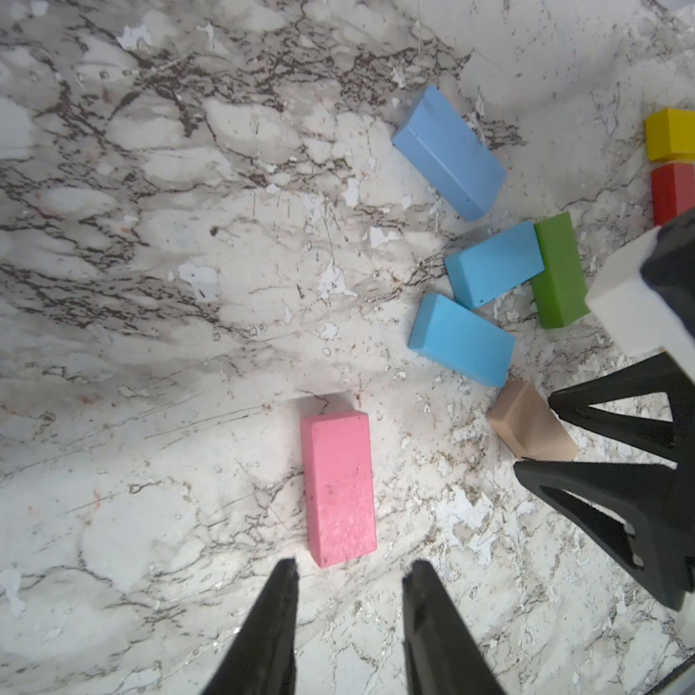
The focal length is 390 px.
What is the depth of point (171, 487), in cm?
15.9
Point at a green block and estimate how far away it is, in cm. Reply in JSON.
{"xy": [558, 270], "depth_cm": 23.0}
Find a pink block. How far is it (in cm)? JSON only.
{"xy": [339, 488], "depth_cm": 17.2}
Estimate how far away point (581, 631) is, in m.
0.26
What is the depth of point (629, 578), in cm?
28.5
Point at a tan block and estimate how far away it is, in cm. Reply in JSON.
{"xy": [525, 422], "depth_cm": 22.0}
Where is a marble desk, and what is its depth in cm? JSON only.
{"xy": [29, 289], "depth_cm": 13.9}
